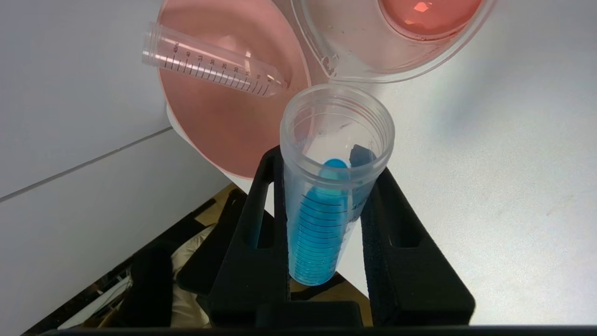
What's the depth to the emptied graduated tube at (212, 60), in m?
0.226 m
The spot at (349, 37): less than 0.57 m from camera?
Yep
